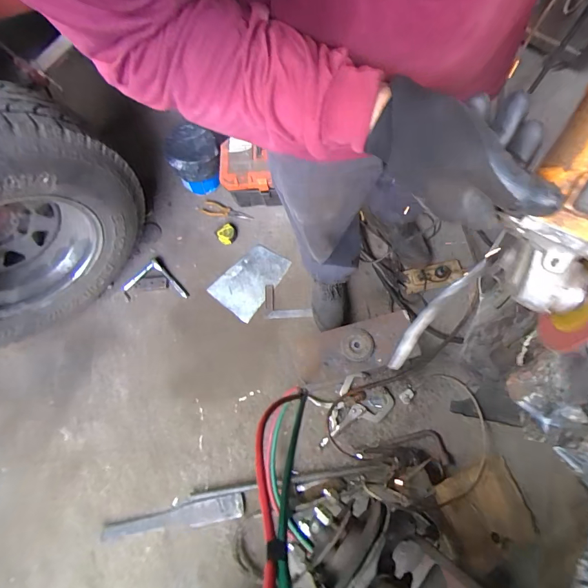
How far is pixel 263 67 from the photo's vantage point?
0.902 ft

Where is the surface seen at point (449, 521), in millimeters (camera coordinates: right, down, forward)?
(400, 578, 997)

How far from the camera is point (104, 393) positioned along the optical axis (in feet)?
4.198

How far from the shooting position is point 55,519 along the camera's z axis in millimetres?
1135

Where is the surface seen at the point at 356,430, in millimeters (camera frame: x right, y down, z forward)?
(191, 408, 1167)

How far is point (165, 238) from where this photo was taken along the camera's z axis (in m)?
1.479

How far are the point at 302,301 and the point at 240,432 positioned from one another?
456mm

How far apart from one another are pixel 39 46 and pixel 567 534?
188.2cm

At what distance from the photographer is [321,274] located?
1.121 m

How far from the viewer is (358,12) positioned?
9.81 inches

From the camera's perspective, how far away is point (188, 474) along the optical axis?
45.97 inches

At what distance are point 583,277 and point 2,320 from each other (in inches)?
51.90

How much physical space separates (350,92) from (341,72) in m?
0.020

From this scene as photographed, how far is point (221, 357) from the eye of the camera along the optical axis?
1284 millimetres

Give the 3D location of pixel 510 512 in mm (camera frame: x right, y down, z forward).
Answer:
(584, 581, 1037)

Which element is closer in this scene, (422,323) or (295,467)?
(422,323)

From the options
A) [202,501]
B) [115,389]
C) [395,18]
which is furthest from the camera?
[115,389]

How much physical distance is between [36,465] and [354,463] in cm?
93.5

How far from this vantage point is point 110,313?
1.343m

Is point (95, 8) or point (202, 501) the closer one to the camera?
point (95, 8)

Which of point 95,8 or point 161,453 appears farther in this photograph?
point 161,453

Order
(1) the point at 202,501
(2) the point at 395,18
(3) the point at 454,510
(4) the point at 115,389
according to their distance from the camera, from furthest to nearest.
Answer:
(4) the point at 115,389 → (1) the point at 202,501 → (3) the point at 454,510 → (2) the point at 395,18

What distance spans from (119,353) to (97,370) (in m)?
0.080
